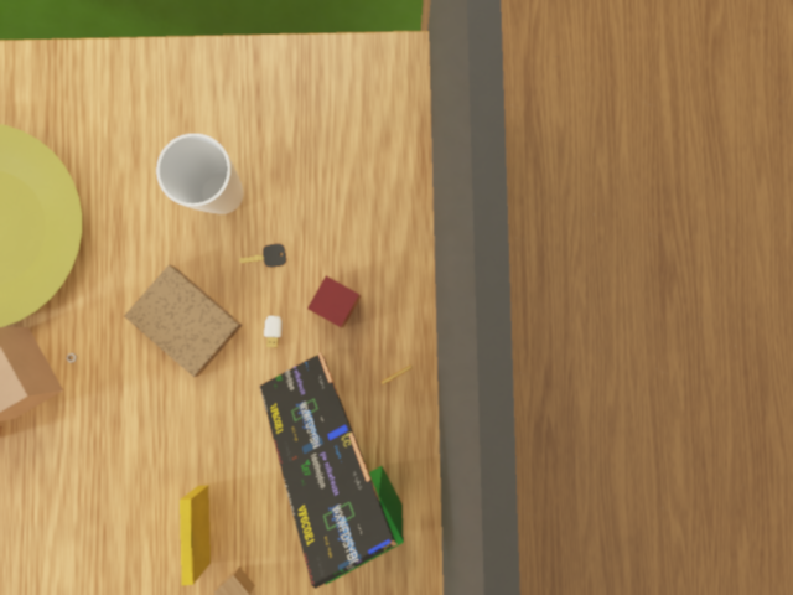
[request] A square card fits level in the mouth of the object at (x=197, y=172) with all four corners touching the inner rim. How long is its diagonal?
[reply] Roughly 68 mm
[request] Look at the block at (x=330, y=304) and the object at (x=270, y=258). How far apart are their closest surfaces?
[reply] Roughly 53 mm
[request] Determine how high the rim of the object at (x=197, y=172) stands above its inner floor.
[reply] Roughly 105 mm
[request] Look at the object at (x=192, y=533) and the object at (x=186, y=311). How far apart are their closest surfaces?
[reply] Roughly 122 mm
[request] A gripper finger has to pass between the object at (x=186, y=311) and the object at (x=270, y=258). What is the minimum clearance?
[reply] Roughly 52 mm
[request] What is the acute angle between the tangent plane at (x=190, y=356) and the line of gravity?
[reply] Roughly 90 deg
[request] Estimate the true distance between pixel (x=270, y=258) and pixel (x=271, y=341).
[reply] Roughly 95 mm
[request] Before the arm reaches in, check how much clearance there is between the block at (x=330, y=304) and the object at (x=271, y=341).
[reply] Roughly 36 mm
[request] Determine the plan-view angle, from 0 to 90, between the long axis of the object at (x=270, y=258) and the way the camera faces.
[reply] Roughly 83 deg
